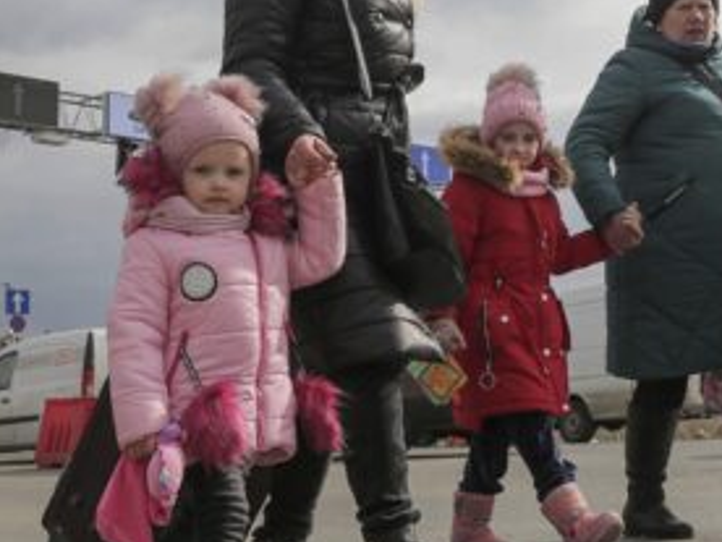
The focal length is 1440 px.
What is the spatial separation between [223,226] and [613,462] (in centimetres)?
922

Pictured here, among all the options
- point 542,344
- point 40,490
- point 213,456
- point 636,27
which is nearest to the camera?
point 213,456

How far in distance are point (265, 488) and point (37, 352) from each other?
1800cm

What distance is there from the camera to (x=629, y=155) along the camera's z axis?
5.27m

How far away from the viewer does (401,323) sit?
138 inches

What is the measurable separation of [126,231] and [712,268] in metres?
2.49

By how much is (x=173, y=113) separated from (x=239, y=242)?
36cm

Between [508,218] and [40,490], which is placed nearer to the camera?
[508,218]

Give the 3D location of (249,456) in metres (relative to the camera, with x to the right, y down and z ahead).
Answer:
(-0.25, 0.41, 3.23)

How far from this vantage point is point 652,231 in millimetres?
5160

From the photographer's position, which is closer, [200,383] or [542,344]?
[200,383]

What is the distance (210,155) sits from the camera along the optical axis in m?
3.31

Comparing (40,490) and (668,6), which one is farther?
(40,490)

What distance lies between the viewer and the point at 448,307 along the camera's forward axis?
4006 mm

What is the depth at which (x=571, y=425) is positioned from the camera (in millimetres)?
20353

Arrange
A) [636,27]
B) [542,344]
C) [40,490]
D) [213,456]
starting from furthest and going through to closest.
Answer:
[40,490], [636,27], [542,344], [213,456]

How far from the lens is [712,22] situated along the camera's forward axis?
5.29 m

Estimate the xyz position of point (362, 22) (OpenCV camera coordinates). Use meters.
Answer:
(0.00, -0.65, 3.72)

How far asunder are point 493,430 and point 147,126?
169 cm

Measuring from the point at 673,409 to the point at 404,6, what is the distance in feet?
6.80

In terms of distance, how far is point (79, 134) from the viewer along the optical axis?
1130 inches

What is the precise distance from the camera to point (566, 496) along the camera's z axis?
14.4 ft

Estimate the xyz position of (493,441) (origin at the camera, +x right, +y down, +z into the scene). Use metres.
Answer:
(0.42, 0.54, 4.63)
